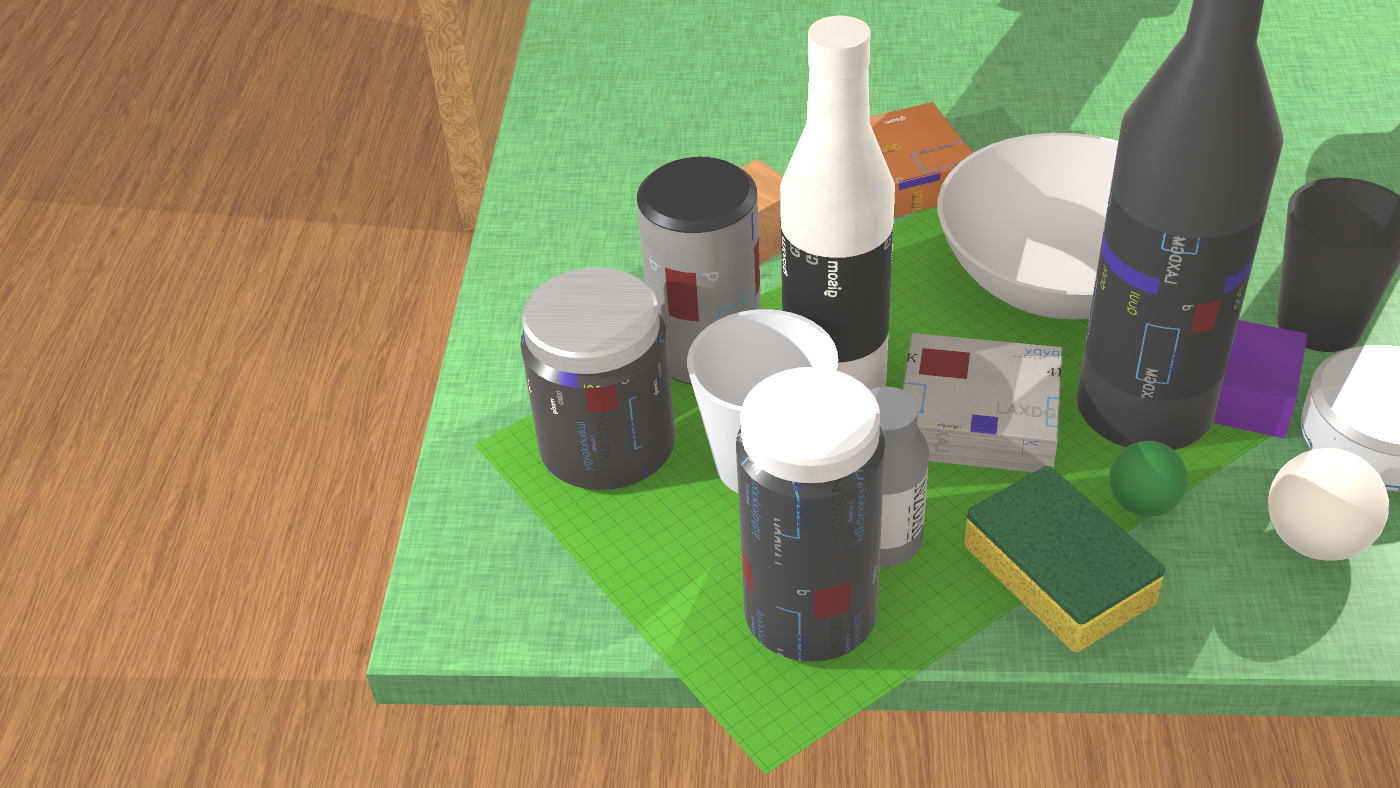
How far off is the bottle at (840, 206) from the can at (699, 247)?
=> roughly 0.086 m
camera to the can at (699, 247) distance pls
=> roughly 0.840 m
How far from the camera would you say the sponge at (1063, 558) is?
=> roughly 0.775 m
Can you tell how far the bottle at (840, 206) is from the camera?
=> roughly 0.796 m
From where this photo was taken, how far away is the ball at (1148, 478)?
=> roughly 0.803 m
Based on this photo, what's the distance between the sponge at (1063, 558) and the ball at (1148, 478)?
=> roughly 0.069 m
